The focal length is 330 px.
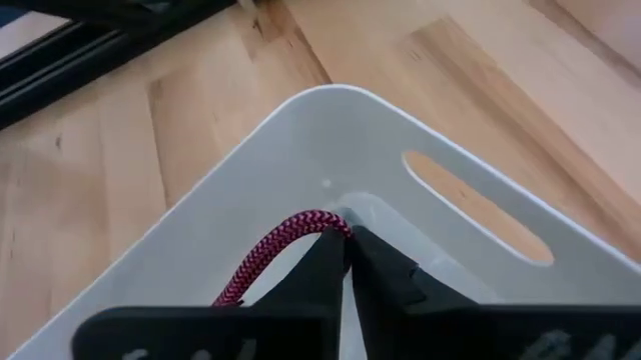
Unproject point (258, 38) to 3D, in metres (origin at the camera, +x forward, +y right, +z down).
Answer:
(0.255, -0.048, -0.114)

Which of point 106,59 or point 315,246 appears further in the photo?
point 106,59

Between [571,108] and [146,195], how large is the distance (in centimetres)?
26.1

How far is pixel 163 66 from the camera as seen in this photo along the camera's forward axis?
0.272 m

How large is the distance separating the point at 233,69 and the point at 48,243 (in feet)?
0.594

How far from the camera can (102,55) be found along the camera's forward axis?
0.918 feet

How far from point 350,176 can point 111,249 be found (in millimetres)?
162

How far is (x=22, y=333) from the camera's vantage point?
19.9 centimetres

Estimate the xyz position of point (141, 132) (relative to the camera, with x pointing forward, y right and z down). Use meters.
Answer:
(0.246, -0.136, -0.038)

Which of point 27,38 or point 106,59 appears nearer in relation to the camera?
point 106,59

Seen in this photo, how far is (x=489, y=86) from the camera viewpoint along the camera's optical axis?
0.616 ft

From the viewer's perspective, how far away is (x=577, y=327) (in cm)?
3.5

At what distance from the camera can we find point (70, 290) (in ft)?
0.666

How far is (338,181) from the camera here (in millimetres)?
179

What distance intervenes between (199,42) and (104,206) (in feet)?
0.499

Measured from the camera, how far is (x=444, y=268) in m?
0.154

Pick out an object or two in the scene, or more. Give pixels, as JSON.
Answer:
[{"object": "dark red braided cable", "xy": [317, 222]}]

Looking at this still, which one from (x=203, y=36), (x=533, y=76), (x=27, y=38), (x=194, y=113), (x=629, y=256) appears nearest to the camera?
(x=629, y=256)
